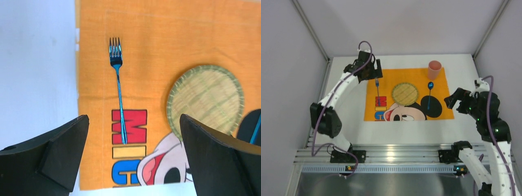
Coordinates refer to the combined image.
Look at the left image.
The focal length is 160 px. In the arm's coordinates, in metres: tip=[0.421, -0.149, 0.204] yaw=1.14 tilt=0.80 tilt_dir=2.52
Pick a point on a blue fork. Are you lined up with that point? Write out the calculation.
Blue fork: pixel (118, 94)
Spot straight below the gripper: (117, 100)
Offset right in the image ≈ 0.002 m
Offset up in the image ≈ 0.013 m
Image right, in the arm's axes = (cos(yaw), sin(yaw)) = (cos(1.14), sin(1.14)) = (0.418, 0.909)
Image up, in the arm's axes = (-sin(yaw), cos(yaw)) = (-0.909, 0.418)
Move = offset right · image right + offset up · image up = 0.002 · (0.418, 0.909) + 0.013 · (-0.909, 0.418) = (-0.011, 0.007) m
New position = tip + move = (0.421, -0.149) + (-0.011, 0.007) = (0.410, -0.142) m
Length of the move = √((-0.011)² + 0.007²) = 0.013 m
Lined up (within 0.02 m)? 0.013 < 0.02, so yes
